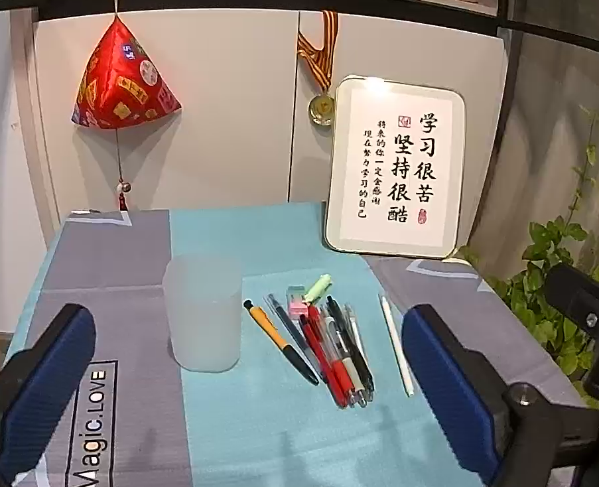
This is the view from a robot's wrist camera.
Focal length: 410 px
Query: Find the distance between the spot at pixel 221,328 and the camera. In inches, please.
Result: Approx. 13.5 inches
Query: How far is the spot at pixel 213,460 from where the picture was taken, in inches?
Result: Approx. 11.5 inches
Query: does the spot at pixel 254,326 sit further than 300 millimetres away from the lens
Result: Yep
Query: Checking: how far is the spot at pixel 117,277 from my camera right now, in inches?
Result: Approx. 18.4 inches
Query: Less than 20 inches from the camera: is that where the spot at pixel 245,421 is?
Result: Yep
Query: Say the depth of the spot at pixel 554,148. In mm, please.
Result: Approx. 814 millimetres
